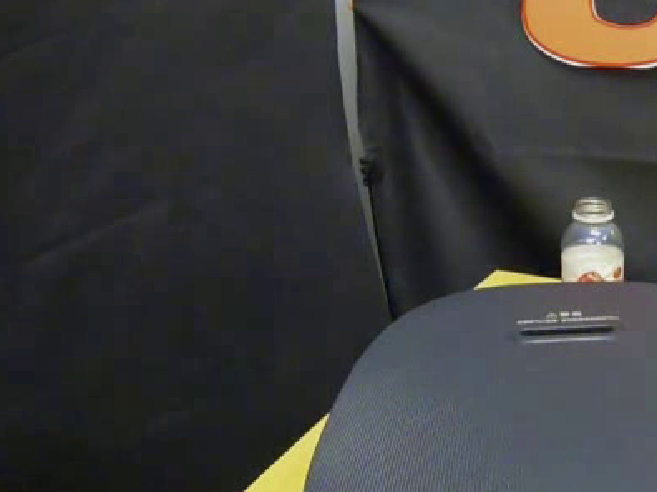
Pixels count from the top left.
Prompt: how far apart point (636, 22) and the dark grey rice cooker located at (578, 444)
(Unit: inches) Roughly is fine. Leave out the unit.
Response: 27

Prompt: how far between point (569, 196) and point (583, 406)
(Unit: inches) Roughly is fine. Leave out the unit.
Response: 23

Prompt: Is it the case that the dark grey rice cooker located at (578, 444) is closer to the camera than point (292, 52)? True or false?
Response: true

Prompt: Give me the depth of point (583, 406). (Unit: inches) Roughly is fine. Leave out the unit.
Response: 7

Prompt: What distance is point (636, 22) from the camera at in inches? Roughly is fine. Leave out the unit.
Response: 24

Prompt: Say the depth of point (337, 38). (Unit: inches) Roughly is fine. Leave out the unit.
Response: 35

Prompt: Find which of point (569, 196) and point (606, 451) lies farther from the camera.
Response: point (569, 196)

